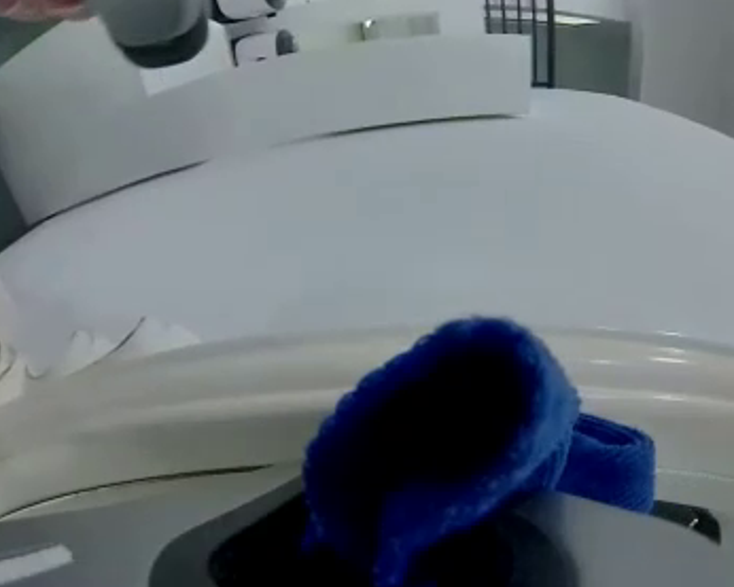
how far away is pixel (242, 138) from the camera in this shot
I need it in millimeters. about 892 mm
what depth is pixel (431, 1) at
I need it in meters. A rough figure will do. about 2.42 m
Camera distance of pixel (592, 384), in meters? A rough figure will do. about 0.09 m
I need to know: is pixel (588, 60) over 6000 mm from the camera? no
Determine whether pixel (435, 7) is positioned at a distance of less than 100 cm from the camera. no
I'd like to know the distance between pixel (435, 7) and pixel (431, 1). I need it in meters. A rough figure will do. about 0.08 m
